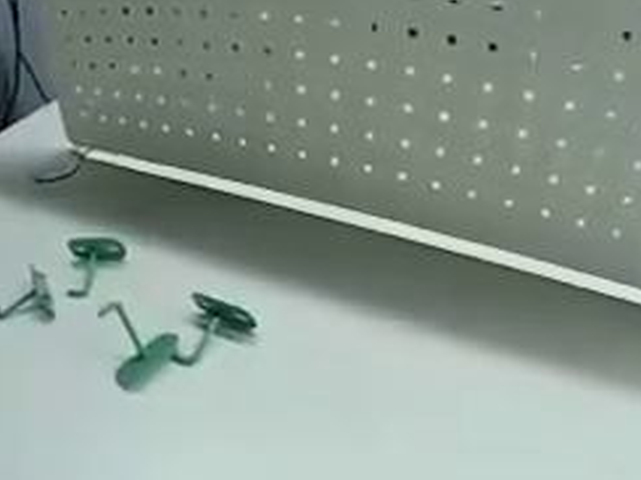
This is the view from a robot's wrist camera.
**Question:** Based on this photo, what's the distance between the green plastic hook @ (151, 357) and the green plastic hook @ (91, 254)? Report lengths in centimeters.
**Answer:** about 11.7 cm

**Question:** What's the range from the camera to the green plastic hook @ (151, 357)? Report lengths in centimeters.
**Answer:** about 32.0 cm

